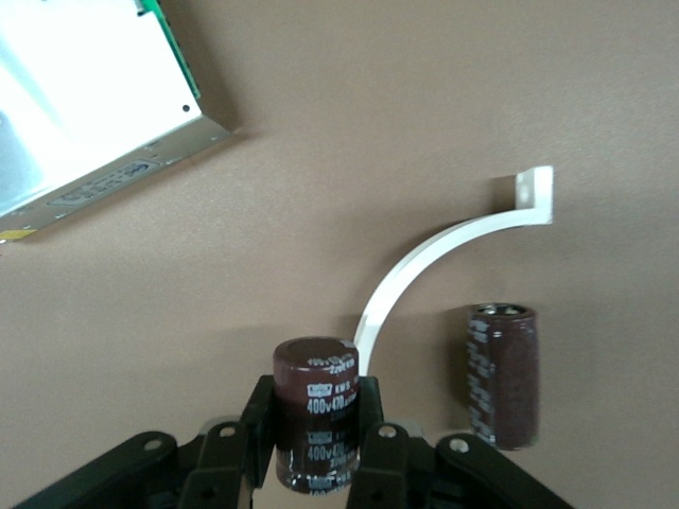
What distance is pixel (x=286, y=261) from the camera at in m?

Its depth is about 0.206 m.

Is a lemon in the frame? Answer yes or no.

No.

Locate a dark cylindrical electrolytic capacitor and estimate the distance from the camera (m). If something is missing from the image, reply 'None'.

(x=314, y=408), 0.132 m

